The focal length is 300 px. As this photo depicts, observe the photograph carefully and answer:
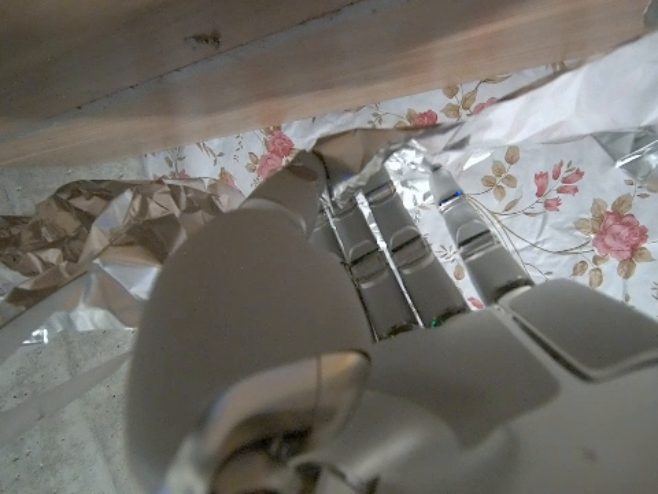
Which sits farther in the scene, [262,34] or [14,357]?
[14,357]

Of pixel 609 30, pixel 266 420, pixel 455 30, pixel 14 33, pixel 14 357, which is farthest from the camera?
pixel 14 357

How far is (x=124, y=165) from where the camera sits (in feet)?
2.569

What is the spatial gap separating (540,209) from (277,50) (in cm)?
37.8

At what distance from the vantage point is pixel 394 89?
0.399 m

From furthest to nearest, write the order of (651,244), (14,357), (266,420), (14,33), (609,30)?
(14,357)
(651,244)
(609,30)
(14,33)
(266,420)

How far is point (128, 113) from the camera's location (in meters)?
0.371

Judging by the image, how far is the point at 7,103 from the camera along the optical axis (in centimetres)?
29.8

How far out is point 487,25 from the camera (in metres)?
0.235

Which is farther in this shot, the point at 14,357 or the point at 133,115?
the point at 14,357

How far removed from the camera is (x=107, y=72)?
9.92 inches

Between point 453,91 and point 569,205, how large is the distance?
212 mm

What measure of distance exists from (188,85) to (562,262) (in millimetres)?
496

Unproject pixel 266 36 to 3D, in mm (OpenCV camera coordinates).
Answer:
(-42, -134, 219)

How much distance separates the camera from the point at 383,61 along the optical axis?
29.2cm

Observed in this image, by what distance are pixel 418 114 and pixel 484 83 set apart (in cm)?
9.3

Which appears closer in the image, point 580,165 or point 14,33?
point 14,33

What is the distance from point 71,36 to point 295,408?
24.8 cm

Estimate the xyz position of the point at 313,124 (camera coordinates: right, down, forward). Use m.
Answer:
(-0.024, -0.192, 0.528)

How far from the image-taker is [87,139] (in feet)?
1.581

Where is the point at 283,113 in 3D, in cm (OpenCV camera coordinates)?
(-6.7, -18.5, 47.2)

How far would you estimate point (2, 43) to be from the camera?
19.8cm

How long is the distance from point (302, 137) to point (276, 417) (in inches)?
21.19
